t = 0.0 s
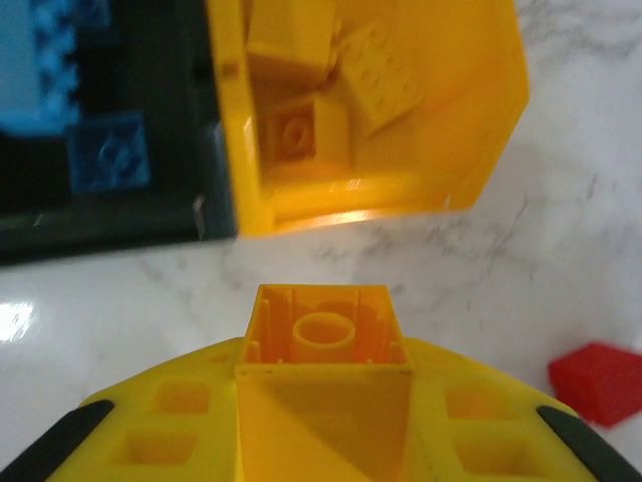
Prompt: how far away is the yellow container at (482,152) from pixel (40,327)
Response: approximately 22.7 centimetres

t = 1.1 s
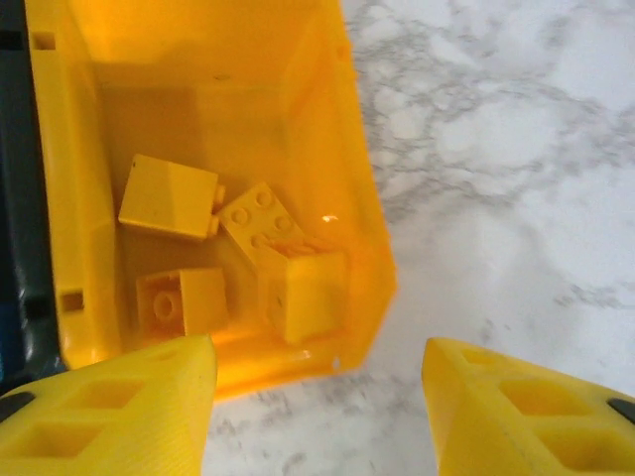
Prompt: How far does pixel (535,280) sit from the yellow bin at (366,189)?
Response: approximately 19.3 centimetres

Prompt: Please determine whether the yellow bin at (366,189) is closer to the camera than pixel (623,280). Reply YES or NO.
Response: YES

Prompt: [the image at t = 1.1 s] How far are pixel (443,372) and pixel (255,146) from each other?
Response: approximately 18.0 centimetres

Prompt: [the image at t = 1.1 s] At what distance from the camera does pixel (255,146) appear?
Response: approximately 22.9 centimetres

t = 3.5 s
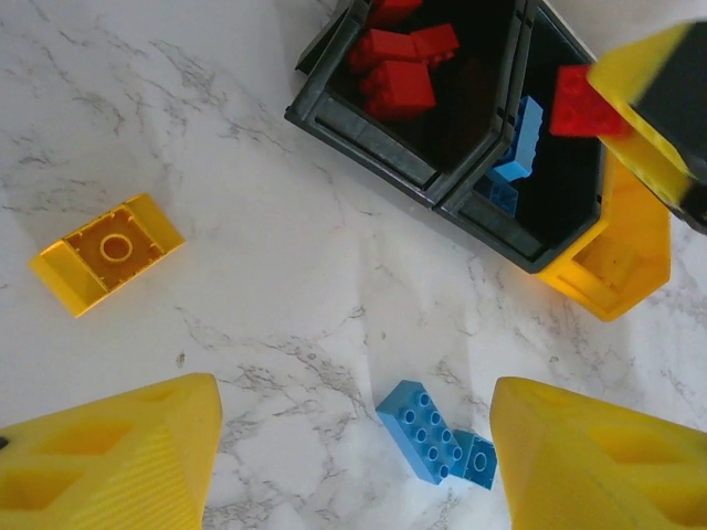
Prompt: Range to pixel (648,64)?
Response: approximately 17.3 centimetres

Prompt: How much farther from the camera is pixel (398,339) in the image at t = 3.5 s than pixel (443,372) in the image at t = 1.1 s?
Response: 22.9 centimetres

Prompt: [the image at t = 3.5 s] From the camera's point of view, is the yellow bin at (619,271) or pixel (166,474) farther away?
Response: the yellow bin at (619,271)

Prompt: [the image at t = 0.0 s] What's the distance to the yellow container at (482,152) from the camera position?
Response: approximately 17.7 centimetres

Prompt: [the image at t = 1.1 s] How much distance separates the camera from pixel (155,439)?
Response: approximately 6.3 centimetres

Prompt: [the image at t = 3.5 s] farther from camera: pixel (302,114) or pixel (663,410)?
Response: pixel (663,410)

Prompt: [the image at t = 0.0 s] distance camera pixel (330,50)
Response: approximately 18.9 centimetres

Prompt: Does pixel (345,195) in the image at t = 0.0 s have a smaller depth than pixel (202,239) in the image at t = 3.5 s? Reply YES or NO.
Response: YES

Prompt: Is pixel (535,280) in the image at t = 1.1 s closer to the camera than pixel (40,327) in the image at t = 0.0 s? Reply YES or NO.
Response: NO

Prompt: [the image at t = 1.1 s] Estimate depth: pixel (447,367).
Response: approximately 7.8 centimetres

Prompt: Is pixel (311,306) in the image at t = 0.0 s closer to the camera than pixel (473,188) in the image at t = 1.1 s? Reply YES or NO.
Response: YES

